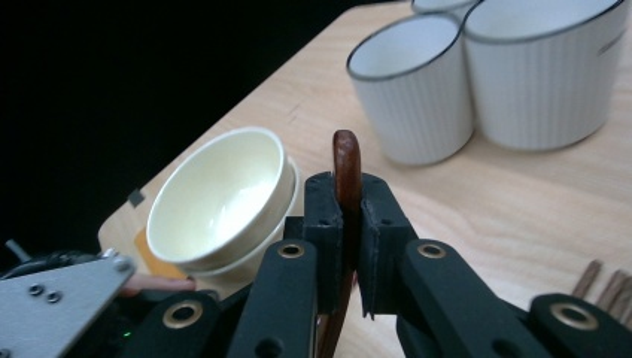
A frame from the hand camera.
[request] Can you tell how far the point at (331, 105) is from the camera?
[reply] 42.1 cm.
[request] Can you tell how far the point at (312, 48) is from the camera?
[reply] 58.9 cm.
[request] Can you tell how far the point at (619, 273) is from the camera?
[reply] 16.7 cm.
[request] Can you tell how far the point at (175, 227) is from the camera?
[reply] 26.0 cm.
